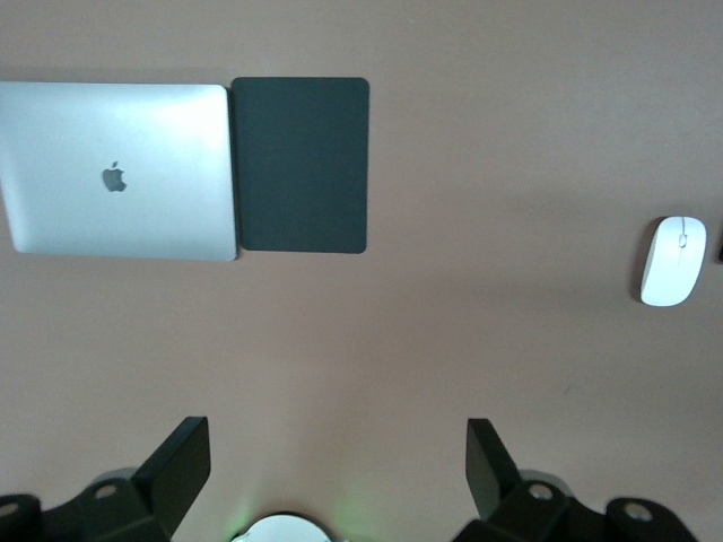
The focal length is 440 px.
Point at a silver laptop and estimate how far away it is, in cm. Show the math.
Position in the image: (116, 169)
Opposite edges: (117, 256), (119, 84)
Size in pixels = sqrt((119 - 117)**2 + (256 - 84)**2) = 172 px
True size ~ 21.2 cm
Distance from the camera = focal length * true size / size in pixels = 440 * 21.2 / 172 = 54.2 cm
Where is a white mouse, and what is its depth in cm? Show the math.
Position in the image: (676, 253)
Opposite edges: (662, 305), (686, 217)
Size in pixels = sqrt((686 - 662)**2 + (305 - 217)**2) = 91 px
True size ~ 10.9 cm
Distance from the camera = focal length * true size / size in pixels = 440 * 10.9 / 91 = 52.7 cm
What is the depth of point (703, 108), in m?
0.490
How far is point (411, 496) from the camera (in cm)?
66.5
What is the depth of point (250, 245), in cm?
56.6
